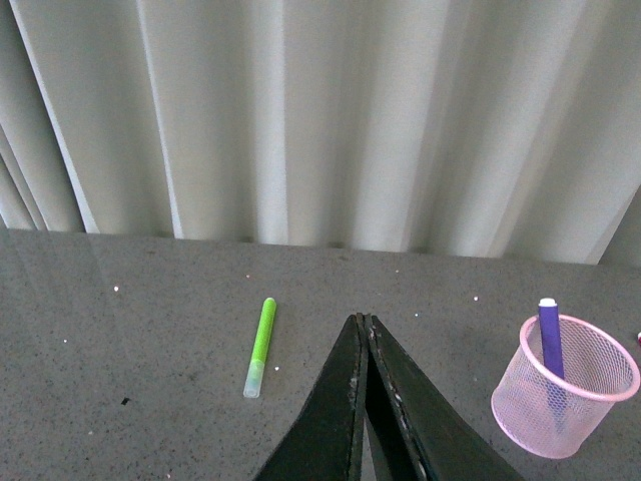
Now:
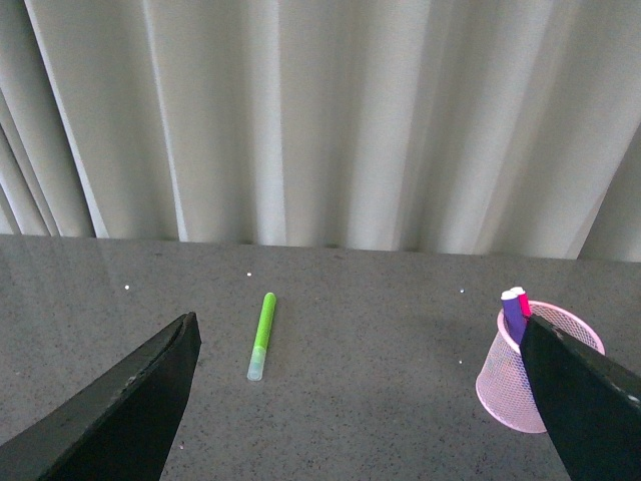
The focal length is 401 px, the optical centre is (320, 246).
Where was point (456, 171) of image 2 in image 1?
[472, 169]
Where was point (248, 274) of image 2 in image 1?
[247, 275]
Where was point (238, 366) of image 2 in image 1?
[234, 381]
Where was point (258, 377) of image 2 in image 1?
[256, 394]
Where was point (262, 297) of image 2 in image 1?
[262, 302]
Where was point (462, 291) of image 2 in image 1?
[476, 298]
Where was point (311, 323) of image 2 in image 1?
[314, 332]
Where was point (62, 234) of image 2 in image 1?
[49, 229]
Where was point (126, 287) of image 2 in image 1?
[115, 288]
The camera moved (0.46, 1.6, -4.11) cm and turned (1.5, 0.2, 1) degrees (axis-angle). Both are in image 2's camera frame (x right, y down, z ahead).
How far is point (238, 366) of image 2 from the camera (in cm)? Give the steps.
Match in image 1: (234, 381)
Lens distortion: small
Corrected for the turn = (234, 381) rotated by (-1.5, -0.2, -1) degrees = (234, 394)
Shift in y = 394 - 366 = 28 px
Pixels from centre = 394 - 246 = 148 px
Depth = (focal length · move down - pixels from centre · move ahead) / shift = (401 · 1.6 - 148 · (-4.11)) / 28 = (641.6 - (-608.28)) / 28 = 1249.88 / 28 = 44.6 cm
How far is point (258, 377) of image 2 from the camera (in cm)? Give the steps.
Match in image 1: (256, 394)
Lens distortion: small
Corrected for the turn = (256, 394) rotated by (-1.5, -0.2, -1) degrees = (257, 407)
Shift in y = 407 - 377 = 30 px
Pixels from centre = 407 - 246 = 161 px
Depth = (focal length · move down - pixels from centre · move ahead) / shift = (401 · 1.6 - 161 · (-4.11)) / 30 = (641.6 - (-661.71)) / 30 = 1303.31 / 30 = 43.4 cm
